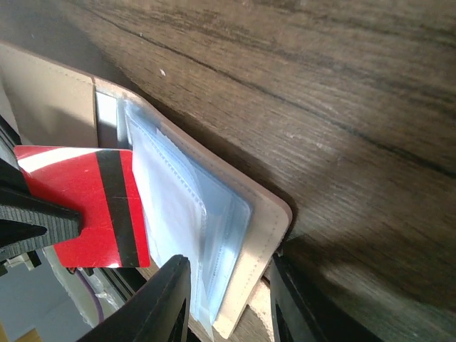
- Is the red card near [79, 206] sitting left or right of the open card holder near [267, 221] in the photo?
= left
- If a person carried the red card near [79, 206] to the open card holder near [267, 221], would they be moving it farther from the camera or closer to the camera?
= closer
